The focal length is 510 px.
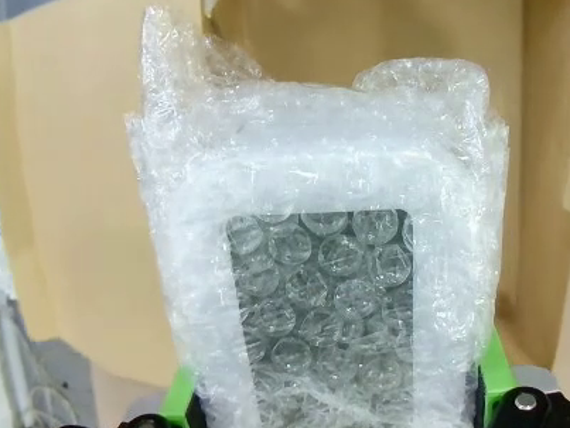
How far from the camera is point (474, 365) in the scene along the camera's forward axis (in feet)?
0.37

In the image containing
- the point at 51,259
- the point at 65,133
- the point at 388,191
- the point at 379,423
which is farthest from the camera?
the point at 51,259

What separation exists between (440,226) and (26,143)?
12.08 inches

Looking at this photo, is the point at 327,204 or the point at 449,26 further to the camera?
the point at 449,26

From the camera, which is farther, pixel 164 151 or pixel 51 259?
pixel 51 259

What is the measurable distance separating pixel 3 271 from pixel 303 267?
1.55m

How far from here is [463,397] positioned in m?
0.12

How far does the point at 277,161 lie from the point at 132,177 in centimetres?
19.5

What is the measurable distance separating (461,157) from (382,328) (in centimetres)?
4.1

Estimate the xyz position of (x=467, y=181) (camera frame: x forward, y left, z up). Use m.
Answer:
(0.098, -0.036, 0.006)

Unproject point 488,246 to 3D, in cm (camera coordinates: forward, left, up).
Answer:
(10.4, -4.3, -0.7)

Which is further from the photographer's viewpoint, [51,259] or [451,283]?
[51,259]

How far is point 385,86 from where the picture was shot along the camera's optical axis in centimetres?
11.7

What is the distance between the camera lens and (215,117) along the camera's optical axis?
4.18 inches

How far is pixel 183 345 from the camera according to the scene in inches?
4.66

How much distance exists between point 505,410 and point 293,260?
0.181ft

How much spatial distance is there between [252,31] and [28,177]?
0.593 ft

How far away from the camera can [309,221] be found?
0.339 feet

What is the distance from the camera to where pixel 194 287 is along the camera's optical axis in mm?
111

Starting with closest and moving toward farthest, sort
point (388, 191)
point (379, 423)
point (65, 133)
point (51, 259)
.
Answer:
point (388, 191) < point (379, 423) < point (65, 133) < point (51, 259)

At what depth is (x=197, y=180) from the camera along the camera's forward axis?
10.3cm

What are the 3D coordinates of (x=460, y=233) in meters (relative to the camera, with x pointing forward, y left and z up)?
(0.101, -0.036, -0.004)

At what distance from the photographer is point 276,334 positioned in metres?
0.11
